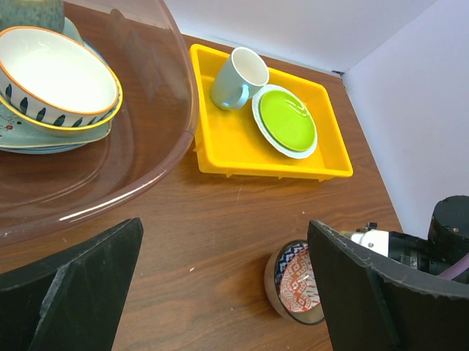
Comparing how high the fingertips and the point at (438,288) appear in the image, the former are higher.
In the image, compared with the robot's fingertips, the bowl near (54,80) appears higher.
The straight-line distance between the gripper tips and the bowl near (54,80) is 0.25 metres.
